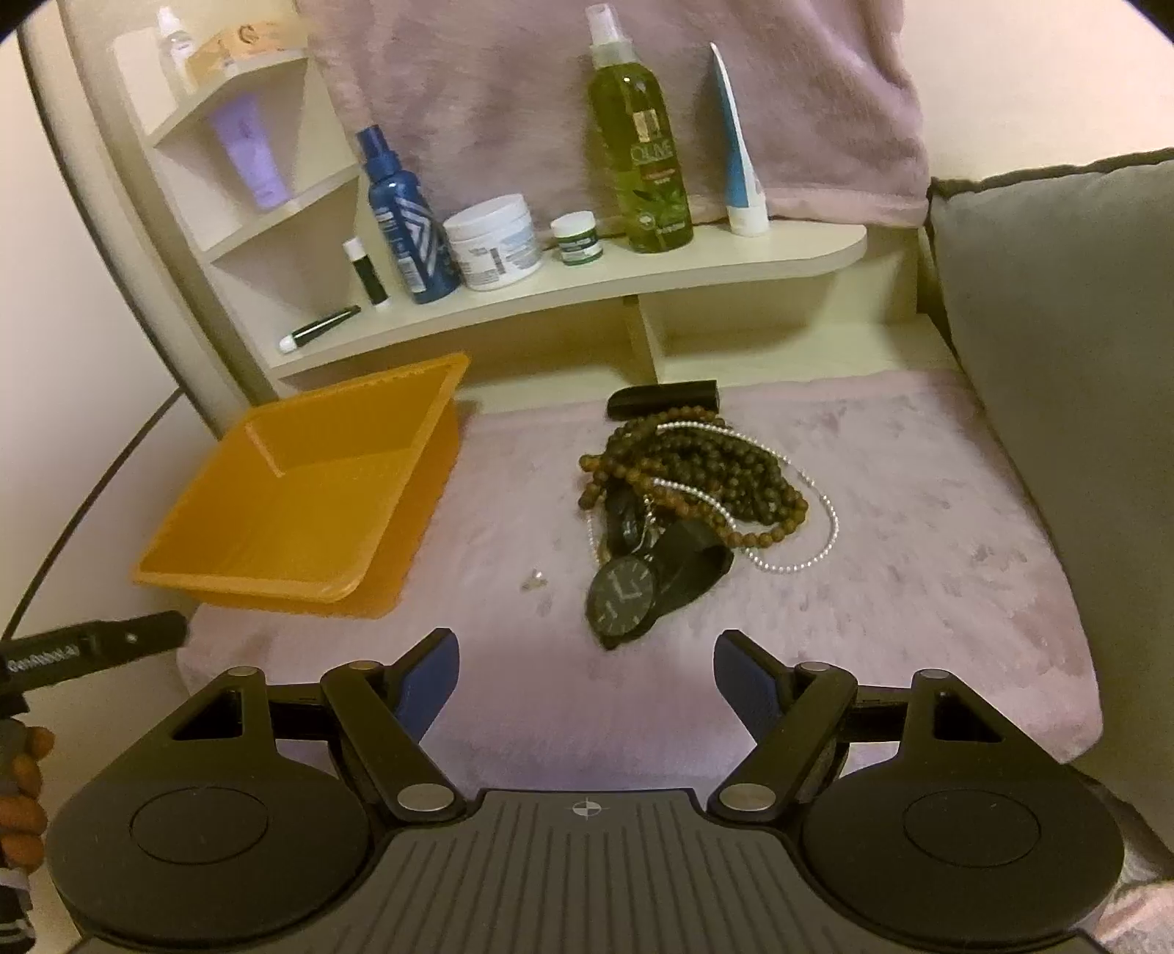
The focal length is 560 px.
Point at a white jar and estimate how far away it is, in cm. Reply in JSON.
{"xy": [491, 236], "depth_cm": 38.8}
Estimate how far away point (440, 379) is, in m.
0.432
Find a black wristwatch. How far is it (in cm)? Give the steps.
Position in the image: (637, 588)
Opposite edges: (589, 622), (717, 536)
Size in the image = sqrt((717 - 589)^2 + (622 - 536)^2) = 154 px
True size: about 8.4 cm
Distance from the camera = focal length * true size / size in the image = 560 * 8.4 / 154 = 30.5 cm
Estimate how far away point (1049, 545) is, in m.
0.239
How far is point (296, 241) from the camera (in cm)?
47.1
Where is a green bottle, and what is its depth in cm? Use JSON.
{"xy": [625, 91], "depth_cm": 30.4}
